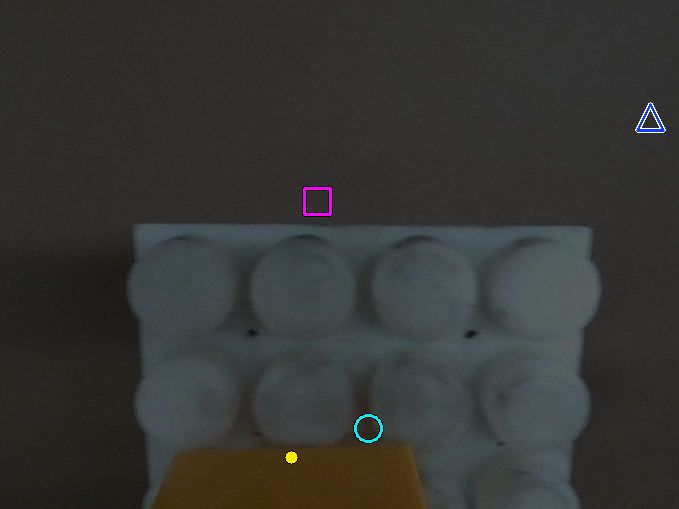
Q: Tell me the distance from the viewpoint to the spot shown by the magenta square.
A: About 189 millimeters.
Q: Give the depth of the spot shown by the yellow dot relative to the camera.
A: About 163 millimeters.
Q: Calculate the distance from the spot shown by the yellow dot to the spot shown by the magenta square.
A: About 71 millimeters.
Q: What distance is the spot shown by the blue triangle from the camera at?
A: About 186 millimeters.
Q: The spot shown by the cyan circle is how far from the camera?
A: About 183 millimeters.
